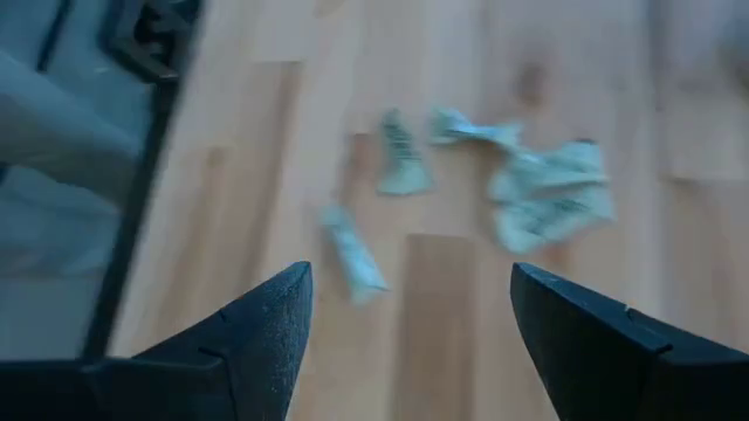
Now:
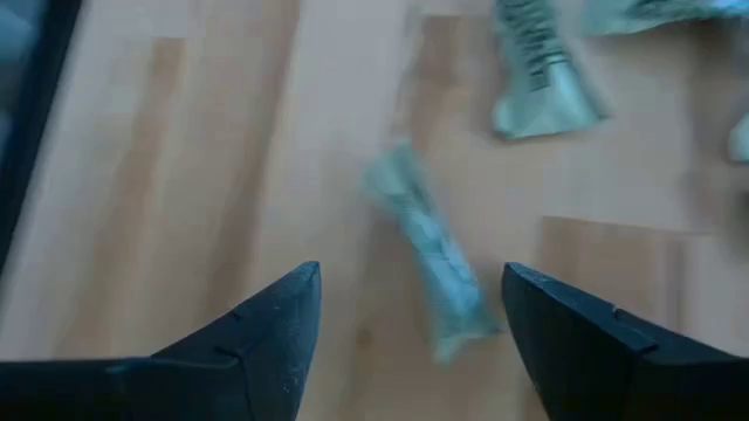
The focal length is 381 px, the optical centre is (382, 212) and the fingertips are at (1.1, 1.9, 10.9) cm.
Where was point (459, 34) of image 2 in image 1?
[368, 143]
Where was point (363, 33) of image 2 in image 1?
[320, 143]
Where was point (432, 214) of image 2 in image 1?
[352, 233]
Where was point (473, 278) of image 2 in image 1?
[373, 264]
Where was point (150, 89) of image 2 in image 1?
[207, 175]
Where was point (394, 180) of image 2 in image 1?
[334, 218]
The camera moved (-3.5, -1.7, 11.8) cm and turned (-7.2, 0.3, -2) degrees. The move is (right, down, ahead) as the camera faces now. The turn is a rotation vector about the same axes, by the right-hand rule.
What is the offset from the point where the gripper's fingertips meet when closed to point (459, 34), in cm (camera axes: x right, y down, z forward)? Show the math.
Match in image 1: (368, 143)
Lens distortion: small
Corrected for the turn = (368, 143) rotated by (7.2, -0.3, 2) degrees = (369, 92)
Disparity in x = 369 − 459 = -90 px
Pixels from centre = 369 − 382 = -13 px
Depth = (focal length × move right − pixels from centre × move ahead) ÷ disparity = (381 × (-3.5) − (-13) × 11.8) ÷ (-90) = (-1333.5 − (-153.4)) ÷ (-90) = -1180.1 ÷ (-90) = 13.1 cm
Right of the camera = (x − centre x) × depth ÷ focal length = (459 − 382) × 13.1 ÷ 381 = 2.6 cm
Down from the camera = (y − centre y) × depth ÷ focal length = (34 − 212) × 13.1 ÷ 381 = -6.1 cm
Offset = (right, down, depth) − fingertips = (2.6, -6.1, 13.1) − (1.1, 1.9, 10.9) = (1.5, -8.0, 2.2) cm
Between the fingers? no
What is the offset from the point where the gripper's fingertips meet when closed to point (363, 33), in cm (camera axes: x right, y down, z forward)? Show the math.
Match in image 1: (320, 143)
Lens distortion: small
Corrected for the turn = (320, 143) rotated by (7.2, -0.3, 2) degrees = (319, 90)
Disparity in y = 90 − 33 = 57 px
Pixels from centre = 90 − 212 = -122 px
Depth = (focal length × move down − pixels from centre × move ahead) ÷ disparity = (381 × (-1.7) − (-122) × 11.8) ÷ 57 = (-647.7 − (-1439.6)) ÷ 57 = 791.9 ÷ 57 = 13.9 cm
Right of the camera = (x − centre x) × depth ÷ focal length = (363 − 382) × 13.9 ÷ 381 = -0.7 cm
Down from the camera = (y − centre y) × depth ÷ focal length = (33 − 212) × 13.9 ÷ 381 = -6.5 cm
Offset = (right, down, depth) − fingertips = (-0.7, -6.5, 13.9) − (1.1, 1.9, 10.9) = (-1.8, -8.4, 3.0) cm
Between the fingers? no
